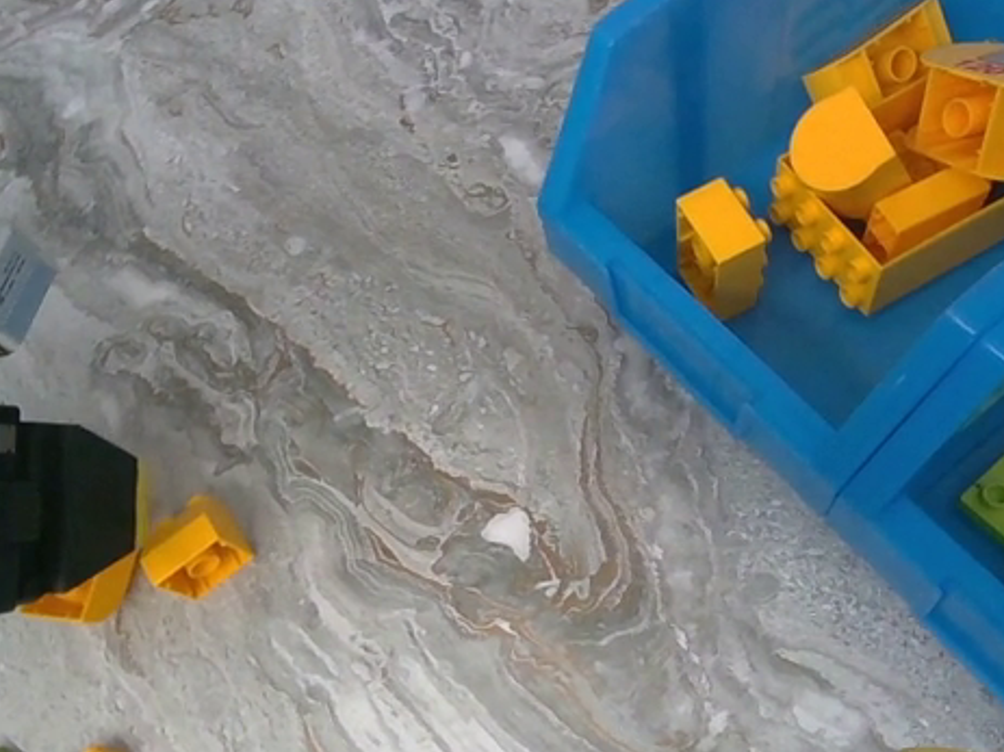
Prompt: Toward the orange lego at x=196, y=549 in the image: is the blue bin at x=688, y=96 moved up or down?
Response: down

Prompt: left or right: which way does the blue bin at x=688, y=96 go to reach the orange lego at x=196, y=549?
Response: left

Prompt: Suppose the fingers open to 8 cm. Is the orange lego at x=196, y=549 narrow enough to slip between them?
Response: yes

